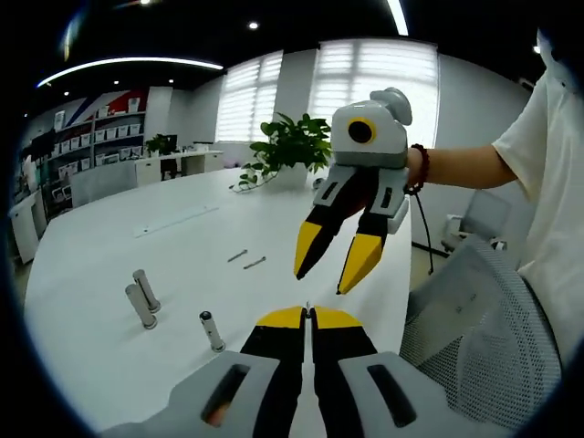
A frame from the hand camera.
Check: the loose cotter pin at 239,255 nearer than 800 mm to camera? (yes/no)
Yes.
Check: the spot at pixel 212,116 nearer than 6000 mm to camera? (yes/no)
Yes.
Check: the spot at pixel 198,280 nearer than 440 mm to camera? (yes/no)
Yes.
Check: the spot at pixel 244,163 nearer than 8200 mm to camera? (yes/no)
Yes.
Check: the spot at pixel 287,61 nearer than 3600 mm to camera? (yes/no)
Yes.
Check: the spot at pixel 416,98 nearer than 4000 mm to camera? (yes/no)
Yes.
